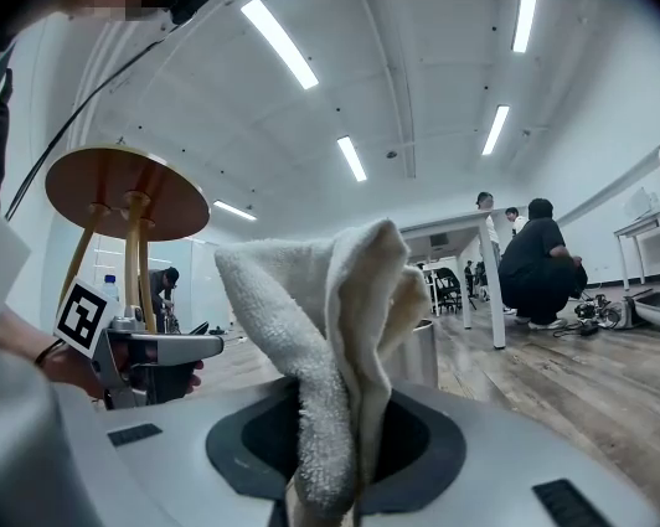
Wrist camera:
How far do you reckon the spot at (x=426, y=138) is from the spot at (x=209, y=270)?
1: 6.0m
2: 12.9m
1: 6.0m
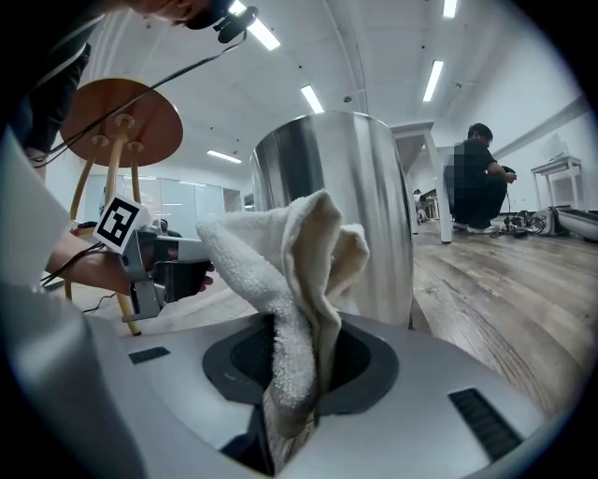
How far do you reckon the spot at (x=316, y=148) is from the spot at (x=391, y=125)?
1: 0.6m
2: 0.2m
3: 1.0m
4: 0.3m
3: 1.0m
